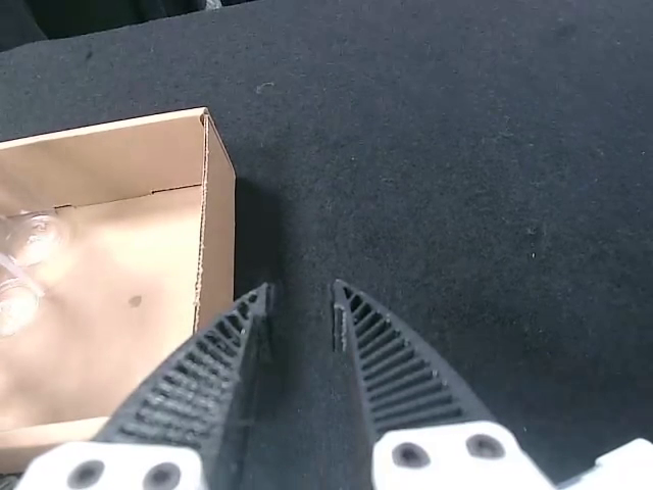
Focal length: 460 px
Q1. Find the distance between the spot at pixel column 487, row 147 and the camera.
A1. 26.5 cm

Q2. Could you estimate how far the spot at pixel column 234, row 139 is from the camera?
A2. 30.3 cm

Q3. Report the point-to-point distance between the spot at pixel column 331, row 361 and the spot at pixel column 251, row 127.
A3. 16.6 cm

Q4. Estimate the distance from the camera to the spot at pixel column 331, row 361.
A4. 21.8 cm

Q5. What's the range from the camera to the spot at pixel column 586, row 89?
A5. 27.6 cm

